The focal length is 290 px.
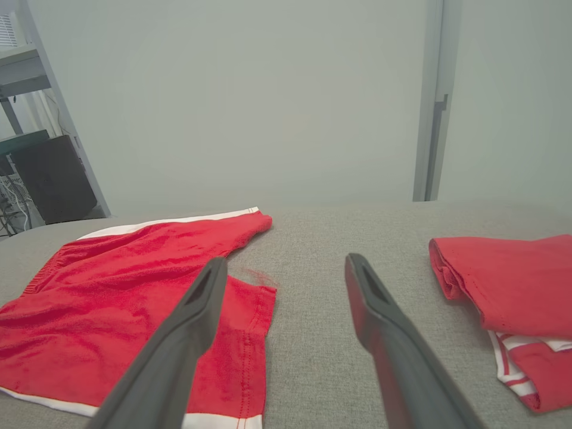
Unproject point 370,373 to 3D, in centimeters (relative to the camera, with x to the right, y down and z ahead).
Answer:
(6.5, 12.2, 21.6)

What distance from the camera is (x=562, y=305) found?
216mm

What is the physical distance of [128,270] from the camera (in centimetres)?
34.8

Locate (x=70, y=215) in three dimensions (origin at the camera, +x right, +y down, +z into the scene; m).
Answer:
(-1.270, 0.008, 1.697)

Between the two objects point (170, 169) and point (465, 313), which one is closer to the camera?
point (465, 313)

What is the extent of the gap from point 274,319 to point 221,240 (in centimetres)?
15.5

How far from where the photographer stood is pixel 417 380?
0.06 metres

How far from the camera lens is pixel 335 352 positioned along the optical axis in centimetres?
23.4

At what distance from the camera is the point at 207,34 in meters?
0.73

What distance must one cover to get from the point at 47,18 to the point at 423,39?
0.94 meters

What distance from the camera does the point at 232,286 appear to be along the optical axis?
0.30 metres

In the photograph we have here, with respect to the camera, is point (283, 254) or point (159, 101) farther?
point (159, 101)

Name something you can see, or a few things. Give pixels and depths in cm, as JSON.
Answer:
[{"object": "shorts", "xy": [109, 310], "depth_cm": 29.4}]

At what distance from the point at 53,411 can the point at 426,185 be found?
85.2 cm

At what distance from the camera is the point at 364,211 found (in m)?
0.48

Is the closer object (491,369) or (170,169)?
(491,369)

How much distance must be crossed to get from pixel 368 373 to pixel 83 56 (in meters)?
1.00

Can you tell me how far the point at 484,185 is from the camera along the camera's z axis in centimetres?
77.7
